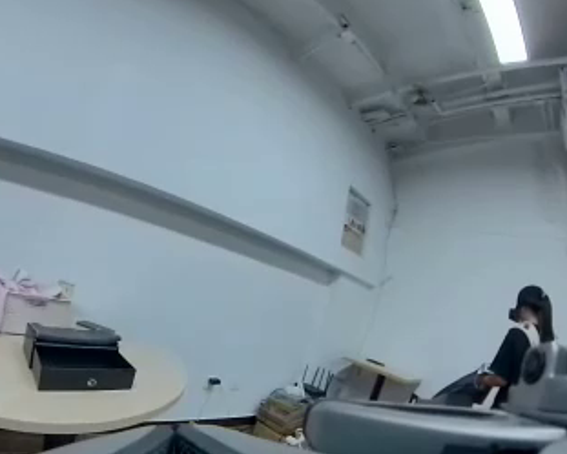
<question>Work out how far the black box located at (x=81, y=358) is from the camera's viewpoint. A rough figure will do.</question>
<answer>50 centimeters</answer>
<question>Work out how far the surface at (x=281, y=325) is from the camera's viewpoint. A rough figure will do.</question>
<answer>210 centimeters</answer>
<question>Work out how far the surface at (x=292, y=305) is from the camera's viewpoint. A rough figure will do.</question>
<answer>219 centimeters</answer>
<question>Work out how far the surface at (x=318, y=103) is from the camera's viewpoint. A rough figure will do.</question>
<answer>234 centimeters</answer>
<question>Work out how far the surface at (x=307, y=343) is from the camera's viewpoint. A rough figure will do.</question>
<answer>234 centimeters</answer>
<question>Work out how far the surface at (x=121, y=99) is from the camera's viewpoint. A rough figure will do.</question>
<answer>118 centimeters</answer>
